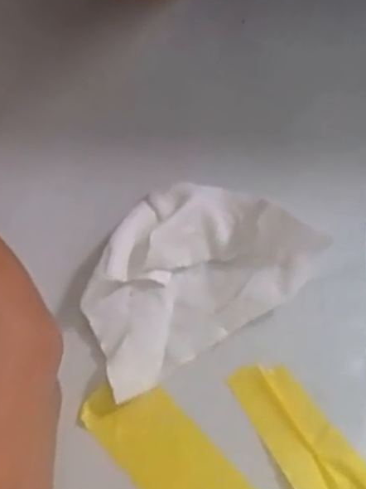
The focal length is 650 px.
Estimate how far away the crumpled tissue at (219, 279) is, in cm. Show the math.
Edges: (106, 377), (325, 236)
True size: about 6.8 cm
Apparent size = sqrt((325 - 106)^2 + (377 - 236)^2) = 260 px
Distance = focal length * true size / apparent size = 650 * 6.8 / 260 = 17.0 cm
